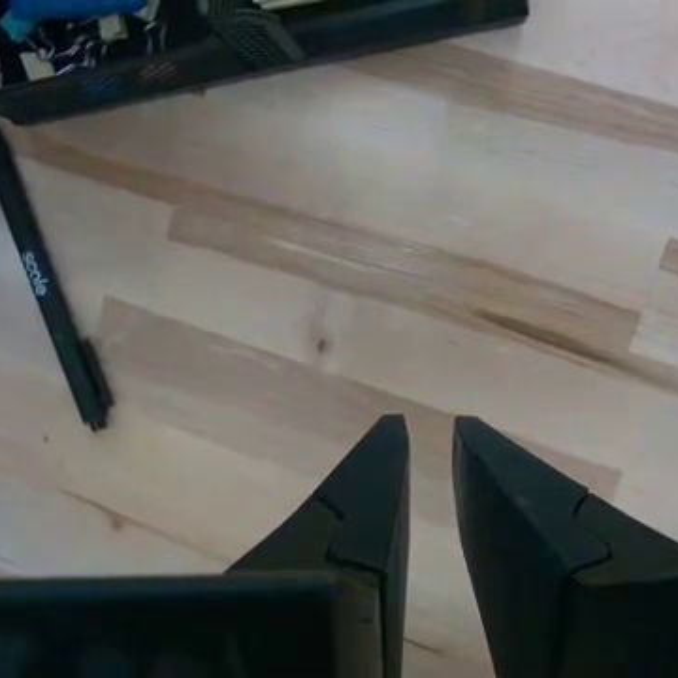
Which side of the fingers is the dark pen near [76, 355] on, and how far over?
[A] 13.9 centimeters to the right [B] 13.9 centimeters to the left

B

After a 10 centimeters push forward along its pointing axis, is the end effector still shy of the dark pen near [76, 355]?
[A] Yes [B] No

A

